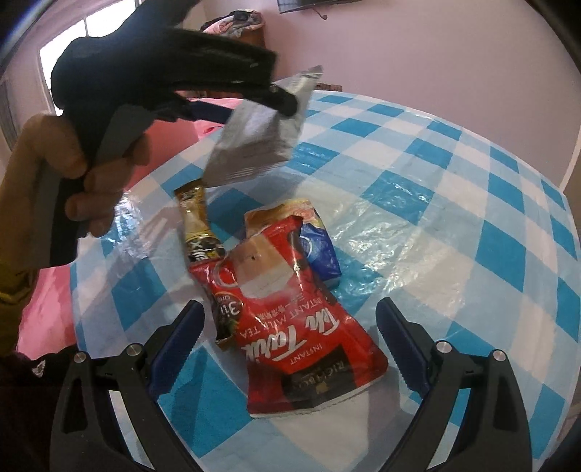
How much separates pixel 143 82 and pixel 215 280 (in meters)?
0.114

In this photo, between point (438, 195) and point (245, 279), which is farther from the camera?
point (438, 195)

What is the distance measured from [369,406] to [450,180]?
222 millimetres

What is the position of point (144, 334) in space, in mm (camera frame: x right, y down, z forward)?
(-111, 71, 130)

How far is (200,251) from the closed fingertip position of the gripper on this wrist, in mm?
77

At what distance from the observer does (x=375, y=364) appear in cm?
9.6

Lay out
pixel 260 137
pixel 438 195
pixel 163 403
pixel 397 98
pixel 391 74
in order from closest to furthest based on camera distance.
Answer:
1. pixel 163 403
2. pixel 260 137
3. pixel 438 195
4. pixel 391 74
5. pixel 397 98

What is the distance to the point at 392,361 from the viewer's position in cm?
10.2

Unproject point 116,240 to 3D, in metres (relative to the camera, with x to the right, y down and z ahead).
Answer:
(-0.208, 0.000, 0.204)

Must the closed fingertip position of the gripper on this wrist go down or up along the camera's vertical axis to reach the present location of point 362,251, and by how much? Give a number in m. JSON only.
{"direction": "up", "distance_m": 0.029}

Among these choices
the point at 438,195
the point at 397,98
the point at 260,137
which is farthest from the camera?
the point at 397,98

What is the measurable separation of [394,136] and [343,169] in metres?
0.117

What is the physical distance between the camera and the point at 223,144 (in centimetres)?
17.3

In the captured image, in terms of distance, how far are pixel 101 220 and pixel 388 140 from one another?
310 mm

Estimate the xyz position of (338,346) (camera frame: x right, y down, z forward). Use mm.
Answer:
(22, 51, 96)

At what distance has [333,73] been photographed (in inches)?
51.12

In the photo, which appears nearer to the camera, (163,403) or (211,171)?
(163,403)

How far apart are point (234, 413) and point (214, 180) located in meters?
0.176

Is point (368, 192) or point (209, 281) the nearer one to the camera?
point (209, 281)

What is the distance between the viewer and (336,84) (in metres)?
1.355

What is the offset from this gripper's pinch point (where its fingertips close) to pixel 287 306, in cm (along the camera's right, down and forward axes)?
(-0.3, -0.5, -2.6)

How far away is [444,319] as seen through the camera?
11.0 centimetres

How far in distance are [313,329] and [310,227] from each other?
7.5 centimetres

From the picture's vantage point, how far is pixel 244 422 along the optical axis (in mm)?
90

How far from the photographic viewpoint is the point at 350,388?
93 mm

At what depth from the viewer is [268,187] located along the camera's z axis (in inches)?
8.39

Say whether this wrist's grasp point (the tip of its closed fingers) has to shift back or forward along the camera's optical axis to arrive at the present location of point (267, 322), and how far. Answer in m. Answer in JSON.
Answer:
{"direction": "back", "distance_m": 0.029}
